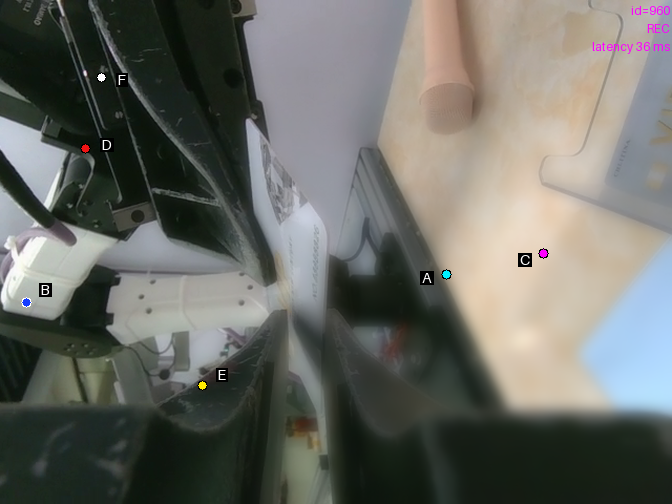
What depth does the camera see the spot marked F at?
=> 17.5 cm or so.
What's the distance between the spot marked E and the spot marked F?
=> Approximately 14.8 cm.
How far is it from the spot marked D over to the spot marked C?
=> The distance is about 31.0 cm.
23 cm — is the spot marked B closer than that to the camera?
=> no
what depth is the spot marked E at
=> 8.4 cm from the camera.
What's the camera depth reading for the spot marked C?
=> 32.3 cm, roughly.
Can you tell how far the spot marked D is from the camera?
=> The camera is 27.1 cm from the spot marked D.
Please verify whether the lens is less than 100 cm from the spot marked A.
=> yes
